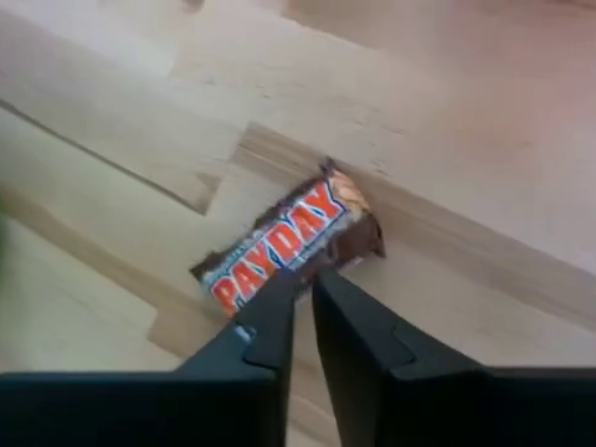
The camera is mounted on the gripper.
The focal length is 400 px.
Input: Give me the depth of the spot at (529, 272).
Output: Depth: 5.7 inches.
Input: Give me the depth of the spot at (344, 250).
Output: Depth: 5.7 inches.
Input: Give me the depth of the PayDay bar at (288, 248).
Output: Depth: 5.7 inches.
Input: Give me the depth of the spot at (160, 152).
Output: Depth: 6.8 inches.
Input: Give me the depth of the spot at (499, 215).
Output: Depth: 5.8 inches.
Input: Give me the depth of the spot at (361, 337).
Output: Depth: 2.7 inches.
